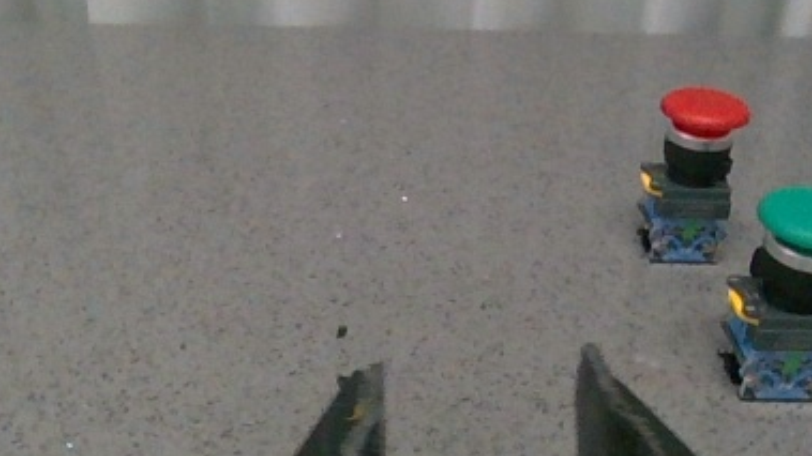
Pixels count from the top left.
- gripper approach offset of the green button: 17 cm
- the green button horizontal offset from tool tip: 14 cm to the right
